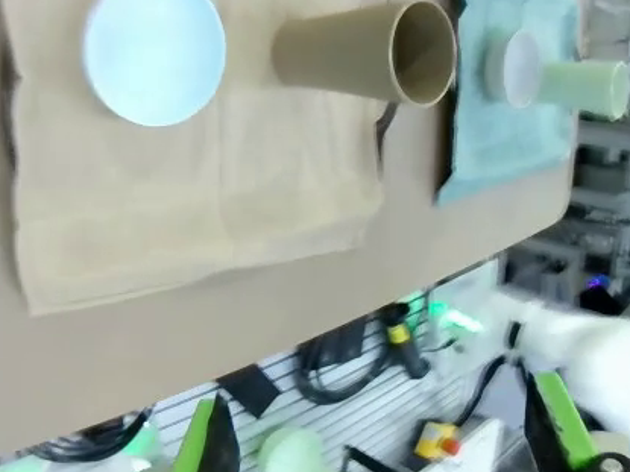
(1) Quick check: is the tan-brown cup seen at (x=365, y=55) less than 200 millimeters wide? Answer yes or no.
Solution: yes
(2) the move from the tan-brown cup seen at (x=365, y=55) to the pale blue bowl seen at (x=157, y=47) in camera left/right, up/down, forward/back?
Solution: 157 millimeters to the left, 5 millimeters up, 24 millimeters back
